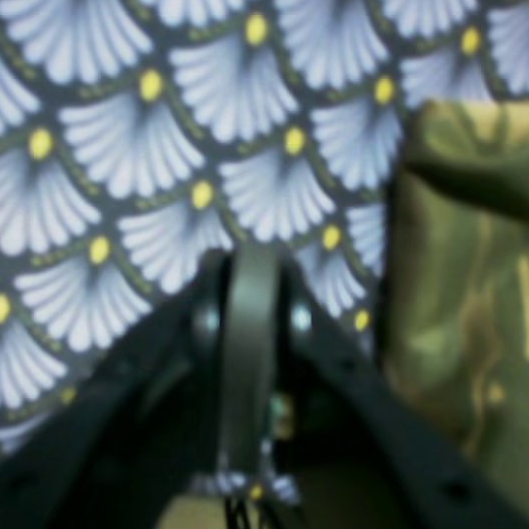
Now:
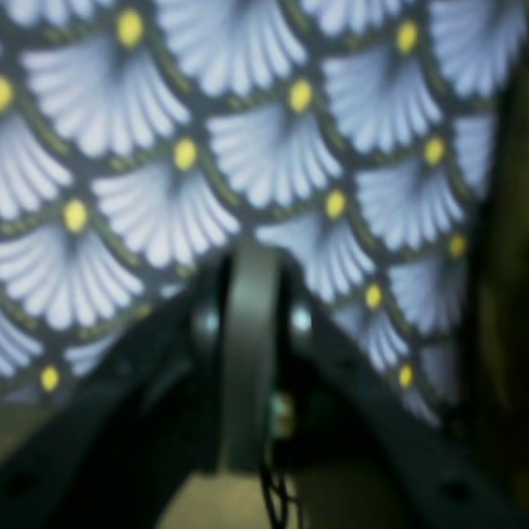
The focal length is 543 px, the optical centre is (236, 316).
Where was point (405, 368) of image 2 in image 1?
hidden
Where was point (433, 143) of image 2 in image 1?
[327, 232]
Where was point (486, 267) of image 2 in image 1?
[387, 341]
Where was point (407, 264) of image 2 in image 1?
hidden
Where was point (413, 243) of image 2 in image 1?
hidden
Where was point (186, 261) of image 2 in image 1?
[104, 344]
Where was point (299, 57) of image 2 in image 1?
[198, 166]
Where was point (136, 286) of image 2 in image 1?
[58, 369]
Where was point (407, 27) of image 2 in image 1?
[294, 136]
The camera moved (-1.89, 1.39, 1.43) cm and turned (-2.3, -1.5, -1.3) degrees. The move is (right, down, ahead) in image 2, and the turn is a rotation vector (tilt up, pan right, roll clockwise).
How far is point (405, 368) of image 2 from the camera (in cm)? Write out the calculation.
Same point in image 1: hidden, so can't triangulate
Depth by eye ≈ 15.6 cm
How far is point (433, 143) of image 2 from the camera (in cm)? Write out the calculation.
Same point in image 1: (327, 232)
Lens distortion: small
Corrected for the turn = (327, 232) rotated by (2.3, 1.5, 1.3) degrees = (345, 211)
Disparity in x = 345 - 433 = -88 px
Pixels from centre = 345 - 236 = 109 px
Depth = (focal length × move right - pixels from centre × move ahead) / disparity = (543 × (-1.89) - 109 × 1.43) / (-88) = (-1026.27 - 155.87) / (-88) = -1182.14 / (-88) = 13.4 cm
